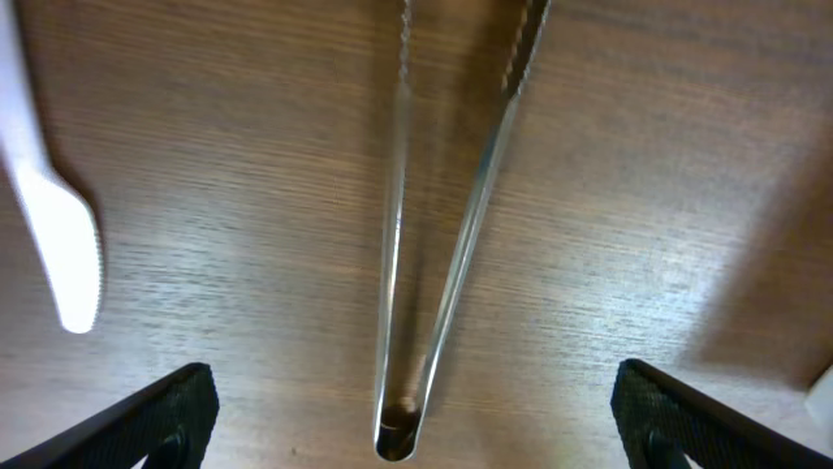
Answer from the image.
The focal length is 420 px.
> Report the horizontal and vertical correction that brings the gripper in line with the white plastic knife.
141 mm to the left; 11 mm up
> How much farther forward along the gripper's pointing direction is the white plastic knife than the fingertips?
80 mm
